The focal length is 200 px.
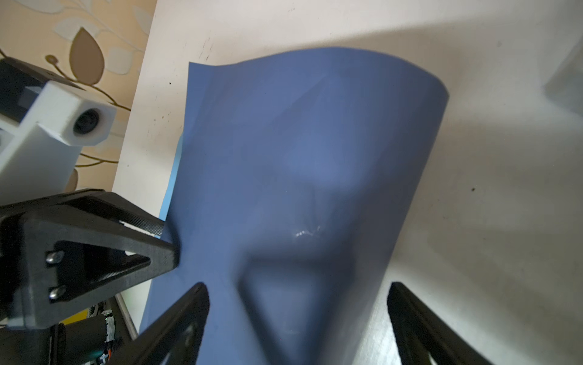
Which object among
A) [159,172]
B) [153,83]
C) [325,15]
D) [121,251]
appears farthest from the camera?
[153,83]

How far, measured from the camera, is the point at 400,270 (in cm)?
12.9

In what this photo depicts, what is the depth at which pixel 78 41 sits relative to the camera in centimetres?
45.5

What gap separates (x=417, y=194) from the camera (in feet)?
0.42

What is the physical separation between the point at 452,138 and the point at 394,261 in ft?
0.26

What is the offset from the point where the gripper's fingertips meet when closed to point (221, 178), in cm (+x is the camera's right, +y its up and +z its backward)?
(-4.5, 5.0, -2.7)

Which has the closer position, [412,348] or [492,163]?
[412,348]

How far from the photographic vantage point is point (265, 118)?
101 millimetres

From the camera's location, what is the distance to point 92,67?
1.576ft

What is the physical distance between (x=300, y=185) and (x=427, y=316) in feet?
0.20

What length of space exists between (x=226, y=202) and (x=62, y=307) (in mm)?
125

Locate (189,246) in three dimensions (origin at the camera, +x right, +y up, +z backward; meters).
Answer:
(-0.074, -0.044, -0.138)

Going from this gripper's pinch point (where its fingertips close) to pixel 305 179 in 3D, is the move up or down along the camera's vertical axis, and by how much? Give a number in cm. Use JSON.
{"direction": "up", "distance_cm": 5.0}

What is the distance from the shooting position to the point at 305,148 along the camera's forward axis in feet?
0.28

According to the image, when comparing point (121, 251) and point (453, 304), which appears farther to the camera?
point (121, 251)

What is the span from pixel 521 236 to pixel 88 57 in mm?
761

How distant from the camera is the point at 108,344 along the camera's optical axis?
0.34 metres

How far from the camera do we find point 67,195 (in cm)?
16.0

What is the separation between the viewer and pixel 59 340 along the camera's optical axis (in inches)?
12.50

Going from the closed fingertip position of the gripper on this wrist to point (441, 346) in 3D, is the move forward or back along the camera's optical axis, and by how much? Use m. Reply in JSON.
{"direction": "back", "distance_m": 0.035}

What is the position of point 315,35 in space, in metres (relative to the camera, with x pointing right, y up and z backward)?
(0.016, 0.121, -0.185)

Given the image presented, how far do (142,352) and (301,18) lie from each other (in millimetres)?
244

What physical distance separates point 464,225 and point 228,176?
5.33 inches

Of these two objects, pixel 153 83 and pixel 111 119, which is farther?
pixel 153 83

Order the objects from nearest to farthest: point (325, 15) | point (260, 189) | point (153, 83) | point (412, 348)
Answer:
point (412, 348) < point (260, 189) < point (325, 15) < point (153, 83)

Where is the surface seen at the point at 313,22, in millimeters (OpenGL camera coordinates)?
(14, 135, -189)

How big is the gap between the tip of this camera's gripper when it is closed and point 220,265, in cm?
5.2
